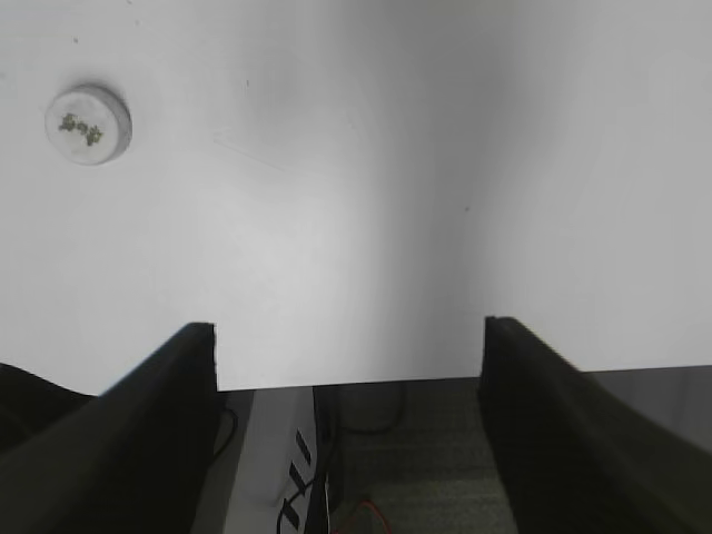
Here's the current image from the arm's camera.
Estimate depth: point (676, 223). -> 23.8 cm.
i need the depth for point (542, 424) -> 9.0 cm.
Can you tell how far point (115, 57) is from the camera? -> 20.9 cm.
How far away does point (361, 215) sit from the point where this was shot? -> 23.5 cm.
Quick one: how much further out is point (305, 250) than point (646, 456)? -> 17.0 cm.
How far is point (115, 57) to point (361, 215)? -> 11.3 cm.
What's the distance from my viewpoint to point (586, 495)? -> 7.4 cm.
